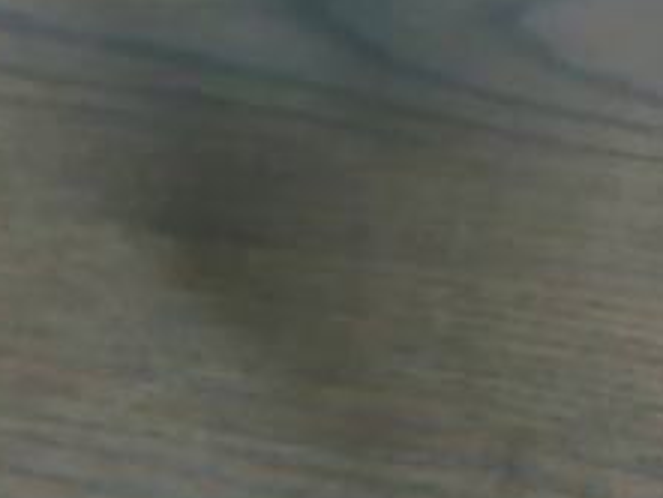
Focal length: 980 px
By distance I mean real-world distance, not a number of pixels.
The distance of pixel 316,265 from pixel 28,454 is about 0.12 m.
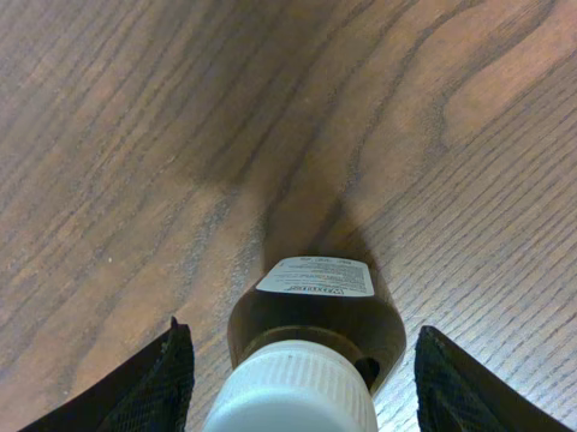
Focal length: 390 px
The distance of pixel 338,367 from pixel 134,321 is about 0.14 m.
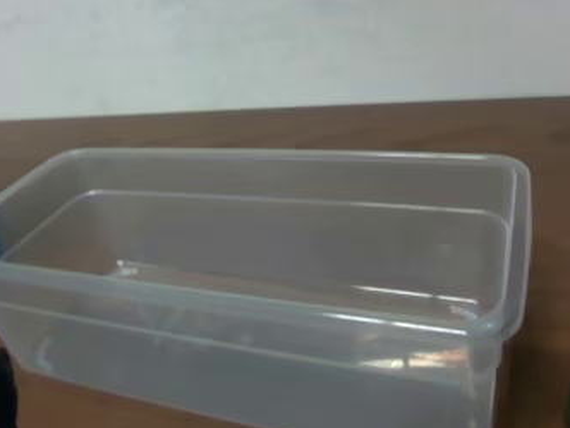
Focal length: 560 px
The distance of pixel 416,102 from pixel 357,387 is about 0.43 m.
